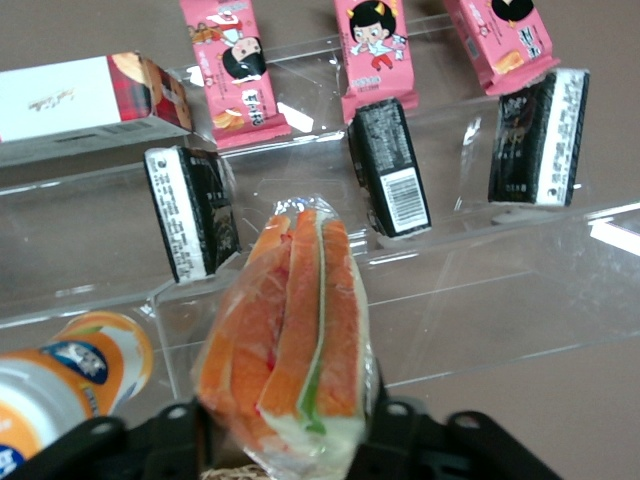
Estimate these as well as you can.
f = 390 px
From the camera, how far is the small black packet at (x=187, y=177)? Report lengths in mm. roughly 206 mm
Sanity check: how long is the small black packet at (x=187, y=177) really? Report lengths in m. roughly 0.070 m
